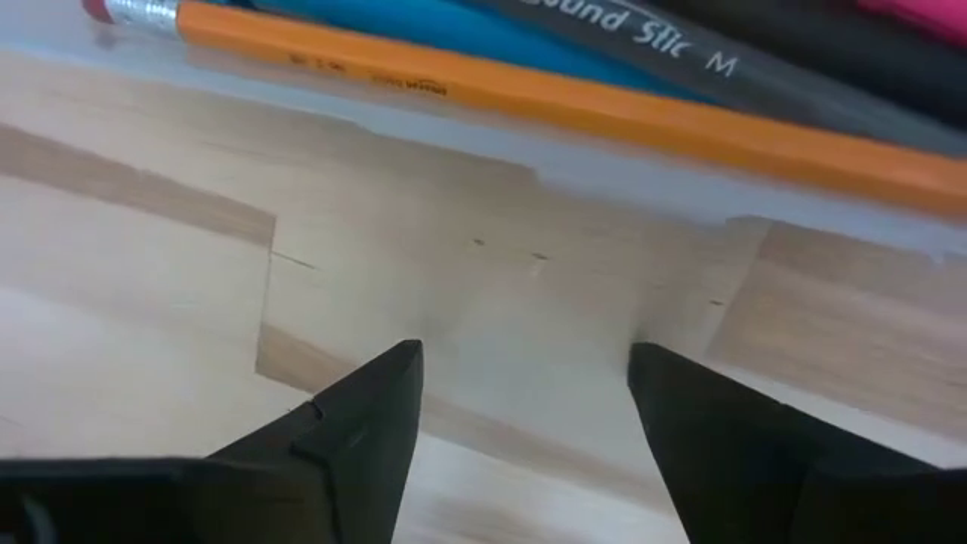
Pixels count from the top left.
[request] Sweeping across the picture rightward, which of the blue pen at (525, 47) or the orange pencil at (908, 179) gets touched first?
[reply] The blue pen
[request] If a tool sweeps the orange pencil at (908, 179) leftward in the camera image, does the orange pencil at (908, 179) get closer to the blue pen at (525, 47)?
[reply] Yes
